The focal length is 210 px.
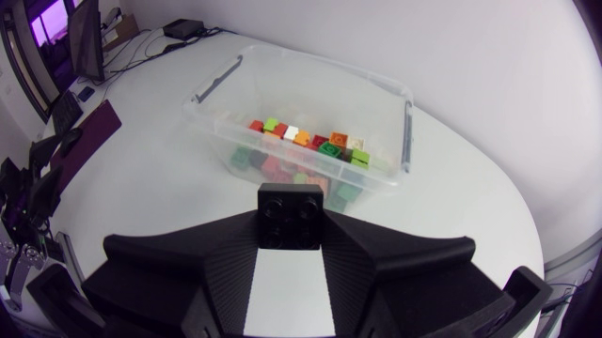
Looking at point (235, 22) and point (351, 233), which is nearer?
point (351, 233)

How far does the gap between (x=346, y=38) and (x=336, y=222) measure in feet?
1.96

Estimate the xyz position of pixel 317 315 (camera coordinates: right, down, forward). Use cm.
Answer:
(3.7, 23.6, 25.5)

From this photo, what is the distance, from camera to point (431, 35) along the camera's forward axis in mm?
362

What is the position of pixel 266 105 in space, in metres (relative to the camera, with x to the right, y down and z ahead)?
(-0.051, -0.104, 0.410)

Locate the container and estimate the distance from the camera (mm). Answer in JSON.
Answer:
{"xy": [215, 86], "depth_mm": 291}

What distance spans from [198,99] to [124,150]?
339 millimetres

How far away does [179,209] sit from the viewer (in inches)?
13.56

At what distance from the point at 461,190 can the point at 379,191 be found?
1.159 feet

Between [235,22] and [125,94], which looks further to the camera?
[235,22]

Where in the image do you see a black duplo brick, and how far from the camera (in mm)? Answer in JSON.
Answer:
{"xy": [289, 215], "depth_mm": 97}

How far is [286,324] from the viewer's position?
24.7 cm

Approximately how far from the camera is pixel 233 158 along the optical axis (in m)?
0.32

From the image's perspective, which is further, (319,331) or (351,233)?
(319,331)

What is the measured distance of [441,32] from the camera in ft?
1.11

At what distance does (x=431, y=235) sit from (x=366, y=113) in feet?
0.85

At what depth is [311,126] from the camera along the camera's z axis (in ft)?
1.35

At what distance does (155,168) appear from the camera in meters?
0.39

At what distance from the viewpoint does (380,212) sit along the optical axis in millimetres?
350
